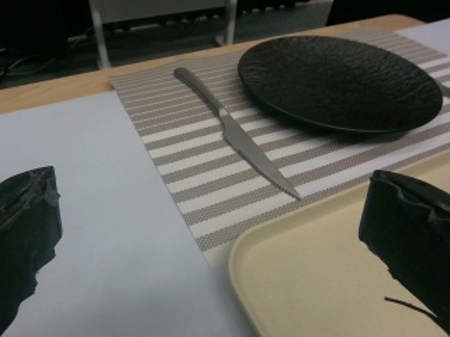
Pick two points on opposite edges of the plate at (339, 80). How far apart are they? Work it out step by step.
True size ≈ 20.5 cm
Edge pixels: (237, 67), (441, 101)
Size in pixels = √((441 - 237)² + (101 - 67)²) = 207 px
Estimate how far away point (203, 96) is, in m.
0.342
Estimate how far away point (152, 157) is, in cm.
27.6
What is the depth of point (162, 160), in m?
0.273
